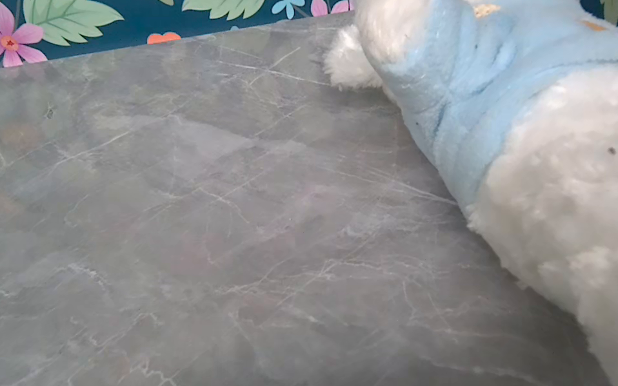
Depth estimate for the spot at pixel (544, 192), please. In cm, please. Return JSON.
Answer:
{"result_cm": 13.7}
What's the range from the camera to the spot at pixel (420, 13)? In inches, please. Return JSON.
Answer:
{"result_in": 5.8}
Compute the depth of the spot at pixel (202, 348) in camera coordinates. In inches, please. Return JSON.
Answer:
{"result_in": 7.8}
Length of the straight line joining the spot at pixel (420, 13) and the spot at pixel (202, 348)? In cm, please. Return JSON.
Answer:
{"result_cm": 15.9}
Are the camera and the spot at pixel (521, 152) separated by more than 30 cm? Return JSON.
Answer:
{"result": false}
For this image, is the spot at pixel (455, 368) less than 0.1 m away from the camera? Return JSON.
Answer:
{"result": false}
